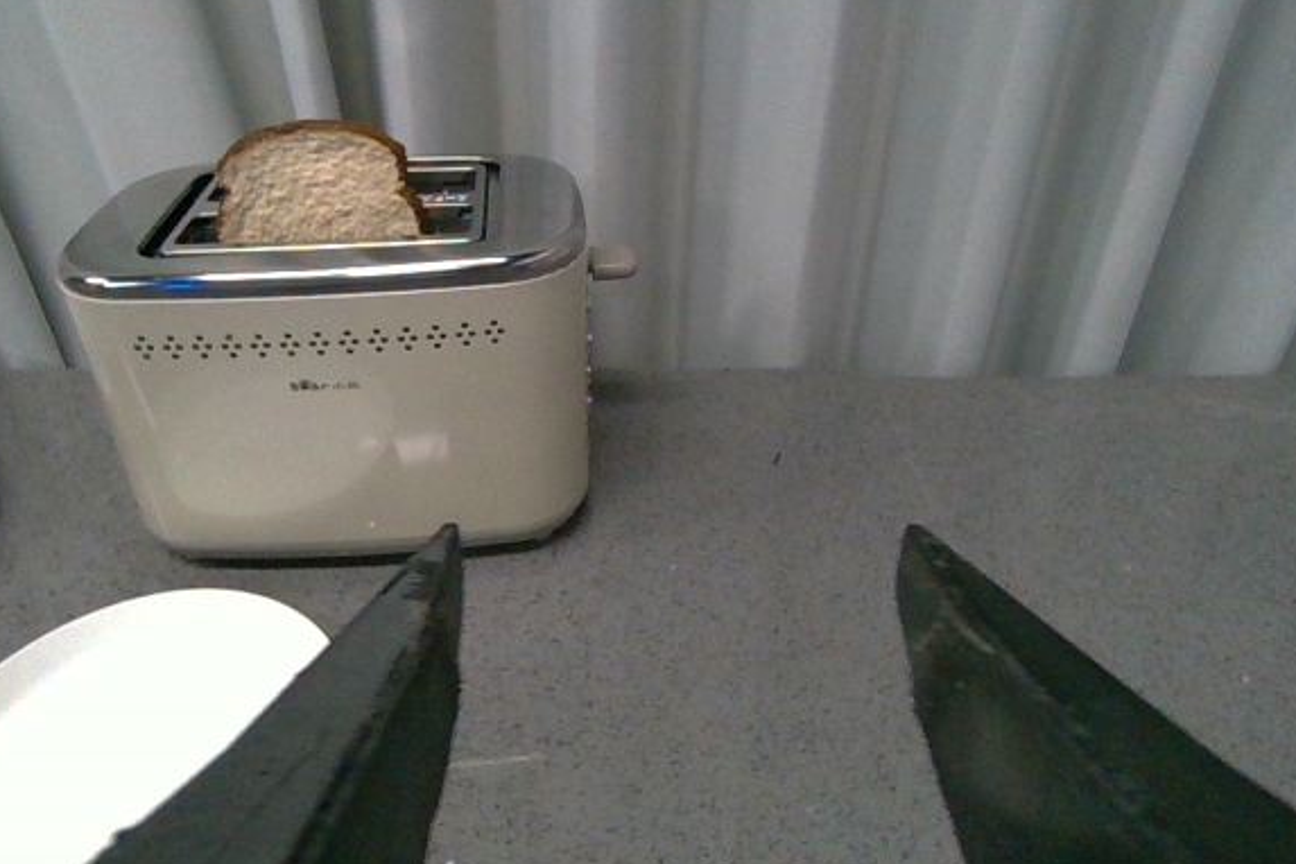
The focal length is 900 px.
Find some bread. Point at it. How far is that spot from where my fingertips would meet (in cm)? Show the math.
Where the fingertips would meet: at (660, 548), depth ≈ 10.0 cm
Bread: at (308, 182), depth ≈ 43.5 cm
Forward = object depth - fingertip depth = 43.5 - 10.0 = 33.5 cm
Right of the fingertips ≈ -14.4 cm
Down from the fingertips ≈ -10.2 cm
Distance = √(forward² + right² + down²) = √(33.5² + (-14.4)² + (-10.2)²) = 37.9 cm
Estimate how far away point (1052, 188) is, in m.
0.619
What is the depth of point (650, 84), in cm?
59.8
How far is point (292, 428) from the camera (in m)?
0.435
